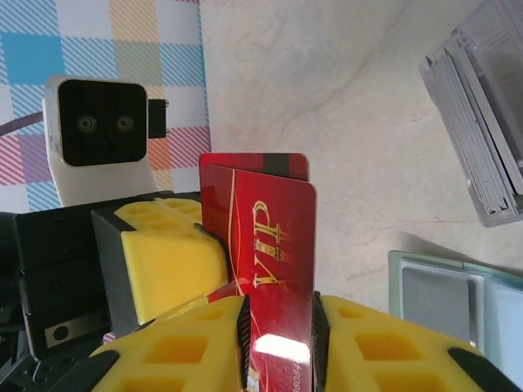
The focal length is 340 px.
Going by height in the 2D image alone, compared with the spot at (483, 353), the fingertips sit higher.
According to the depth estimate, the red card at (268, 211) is 104 mm from the camera.
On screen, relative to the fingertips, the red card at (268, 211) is higher.
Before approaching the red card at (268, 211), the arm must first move 4 mm to the left and 19 mm up.
